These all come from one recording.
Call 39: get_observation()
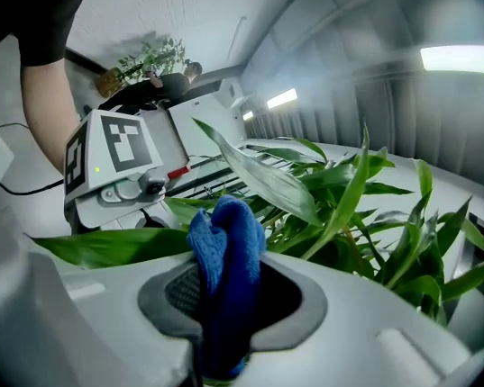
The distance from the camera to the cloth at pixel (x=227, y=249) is 0.09 m.
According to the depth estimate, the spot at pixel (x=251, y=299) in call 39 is 0.08 m from the camera.
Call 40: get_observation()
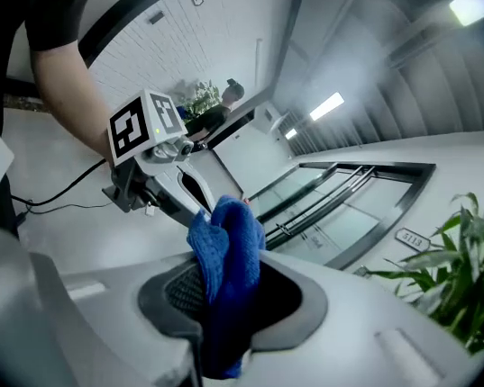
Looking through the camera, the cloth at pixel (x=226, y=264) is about 0.08 m away.
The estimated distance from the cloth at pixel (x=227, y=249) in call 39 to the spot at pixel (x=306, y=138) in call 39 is 3.25 m.
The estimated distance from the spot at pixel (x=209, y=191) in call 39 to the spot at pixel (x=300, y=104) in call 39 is 2.52 m.
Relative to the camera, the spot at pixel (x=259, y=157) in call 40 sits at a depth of 5.76 m.
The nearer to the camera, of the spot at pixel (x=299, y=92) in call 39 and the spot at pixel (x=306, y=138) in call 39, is the spot at pixel (x=299, y=92) in call 39.
